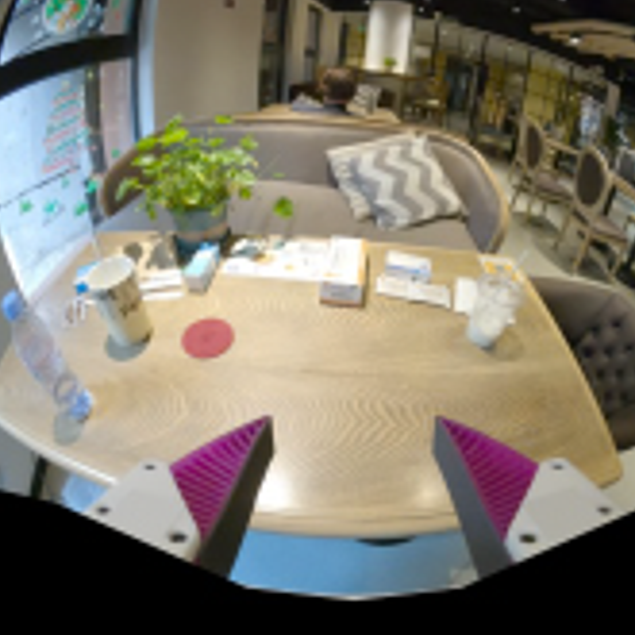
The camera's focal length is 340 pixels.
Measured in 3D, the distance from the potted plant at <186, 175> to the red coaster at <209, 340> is 32.4 cm.
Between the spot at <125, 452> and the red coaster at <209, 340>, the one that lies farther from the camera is the red coaster at <209, 340>.
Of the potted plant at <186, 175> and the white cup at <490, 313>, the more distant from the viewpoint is the potted plant.
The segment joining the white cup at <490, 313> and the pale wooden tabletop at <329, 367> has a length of 27.6 cm.
